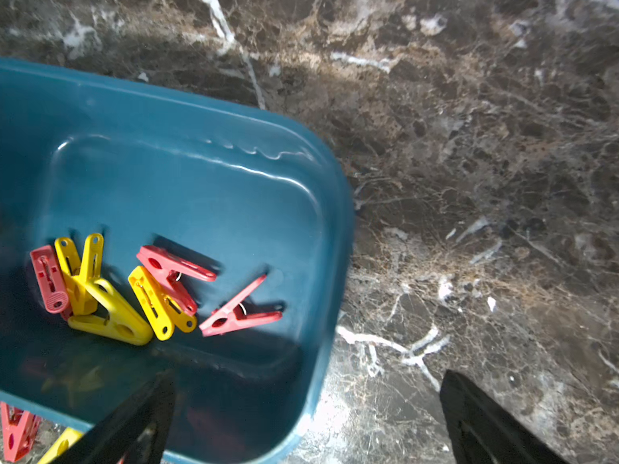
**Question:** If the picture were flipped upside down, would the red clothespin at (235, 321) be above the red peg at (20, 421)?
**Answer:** No.

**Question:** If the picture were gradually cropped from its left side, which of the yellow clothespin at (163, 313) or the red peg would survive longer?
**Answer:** The yellow clothespin.

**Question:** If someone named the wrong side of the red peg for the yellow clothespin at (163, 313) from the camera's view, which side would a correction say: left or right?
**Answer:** Right.

